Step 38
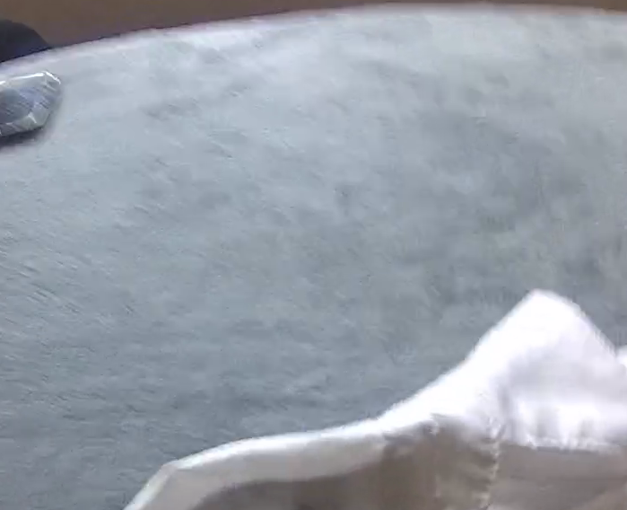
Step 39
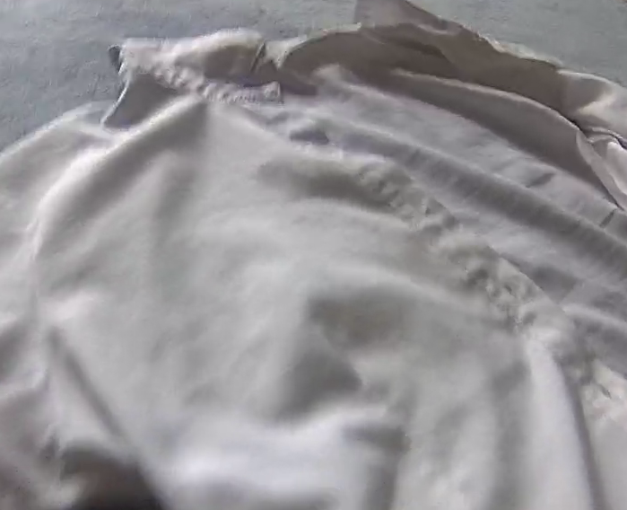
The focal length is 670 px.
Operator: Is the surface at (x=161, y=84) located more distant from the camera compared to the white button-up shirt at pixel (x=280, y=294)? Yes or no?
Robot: Yes.
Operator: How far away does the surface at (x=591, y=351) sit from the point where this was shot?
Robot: About 0.263 m.
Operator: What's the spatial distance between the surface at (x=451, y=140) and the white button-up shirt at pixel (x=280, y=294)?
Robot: About 0.179 m.
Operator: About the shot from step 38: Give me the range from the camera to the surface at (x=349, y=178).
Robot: About 0.316 m.
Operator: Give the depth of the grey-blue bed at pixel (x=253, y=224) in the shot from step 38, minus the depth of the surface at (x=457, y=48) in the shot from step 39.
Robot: -0.154 m.
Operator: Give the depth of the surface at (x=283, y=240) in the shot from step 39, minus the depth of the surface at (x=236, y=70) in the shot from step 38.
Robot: -0.117 m.
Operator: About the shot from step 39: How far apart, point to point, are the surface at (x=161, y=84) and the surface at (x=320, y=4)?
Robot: About 0.242 m.
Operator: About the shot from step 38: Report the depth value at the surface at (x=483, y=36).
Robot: About 0.450 m.
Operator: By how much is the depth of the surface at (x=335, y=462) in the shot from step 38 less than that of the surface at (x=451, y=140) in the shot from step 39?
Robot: 0.249 m.
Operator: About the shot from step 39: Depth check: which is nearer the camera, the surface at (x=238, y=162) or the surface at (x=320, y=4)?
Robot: The surface at (x=238, y=162).
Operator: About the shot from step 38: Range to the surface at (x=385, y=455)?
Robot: About 0.140 m.
